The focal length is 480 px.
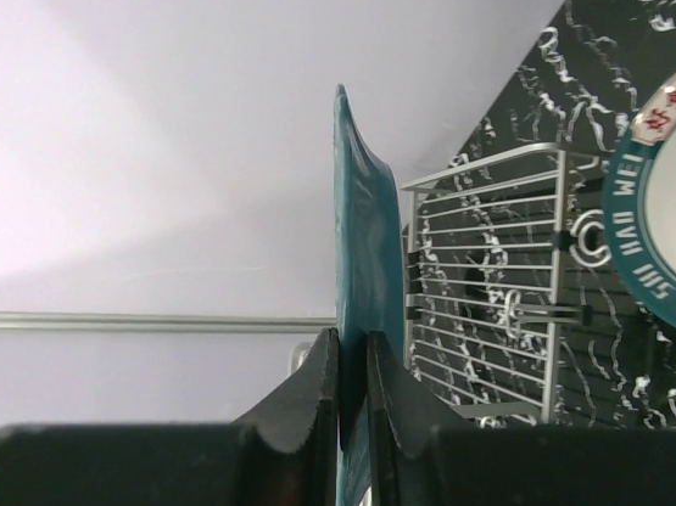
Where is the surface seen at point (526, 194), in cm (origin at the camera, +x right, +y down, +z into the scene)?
(23.3, -7.3, 58.2)

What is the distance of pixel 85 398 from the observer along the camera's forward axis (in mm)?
933

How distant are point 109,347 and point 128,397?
11.6 centimetres

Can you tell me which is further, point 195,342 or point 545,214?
point 195,342

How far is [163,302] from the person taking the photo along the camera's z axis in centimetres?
99.1

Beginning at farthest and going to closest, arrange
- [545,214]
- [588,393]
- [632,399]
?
[545,214]
[588,393]
[632,399]

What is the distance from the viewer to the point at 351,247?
0.444 ft

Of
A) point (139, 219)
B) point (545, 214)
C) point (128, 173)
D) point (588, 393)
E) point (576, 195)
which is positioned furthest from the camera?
point (139, 219)

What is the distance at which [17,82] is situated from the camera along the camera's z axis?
0.550 meters

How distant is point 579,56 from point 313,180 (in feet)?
1.291

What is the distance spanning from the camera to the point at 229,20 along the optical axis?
0.518 meters

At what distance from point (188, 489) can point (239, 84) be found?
1.984 ft

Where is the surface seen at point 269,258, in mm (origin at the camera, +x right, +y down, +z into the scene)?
(-128, 11, 909)

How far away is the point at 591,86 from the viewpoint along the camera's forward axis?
0.499 m

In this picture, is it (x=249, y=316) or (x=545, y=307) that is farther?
(x=249, y=316)

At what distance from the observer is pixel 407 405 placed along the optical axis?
3.21 inches

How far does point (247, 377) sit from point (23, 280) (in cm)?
46.5

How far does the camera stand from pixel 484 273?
650mm

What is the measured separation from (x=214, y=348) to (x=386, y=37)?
761 mm

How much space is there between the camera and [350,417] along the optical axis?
0.433 feet

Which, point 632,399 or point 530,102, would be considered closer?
point 632,399

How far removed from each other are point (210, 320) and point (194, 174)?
0.463 metres

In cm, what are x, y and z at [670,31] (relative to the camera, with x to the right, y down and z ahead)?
(29.8, -19.9, 41.8)
